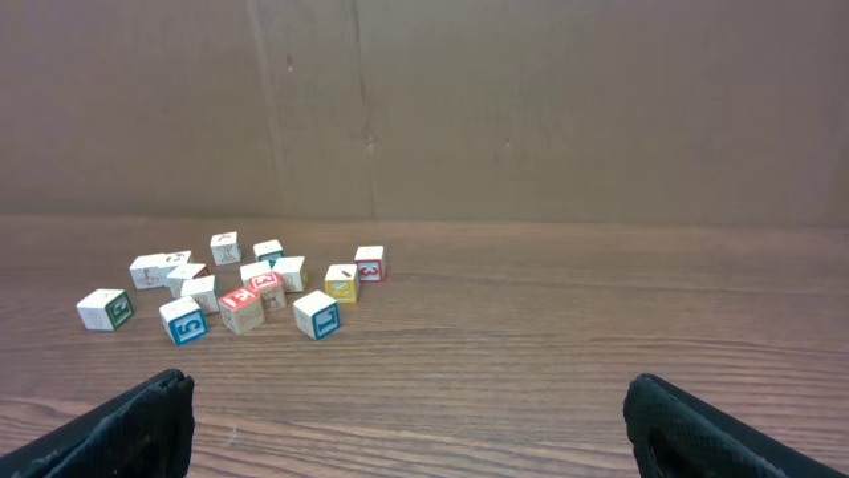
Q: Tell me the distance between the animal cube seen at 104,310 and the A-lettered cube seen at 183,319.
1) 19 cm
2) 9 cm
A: 2
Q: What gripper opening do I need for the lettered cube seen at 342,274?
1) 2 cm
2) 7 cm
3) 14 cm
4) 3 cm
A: 4
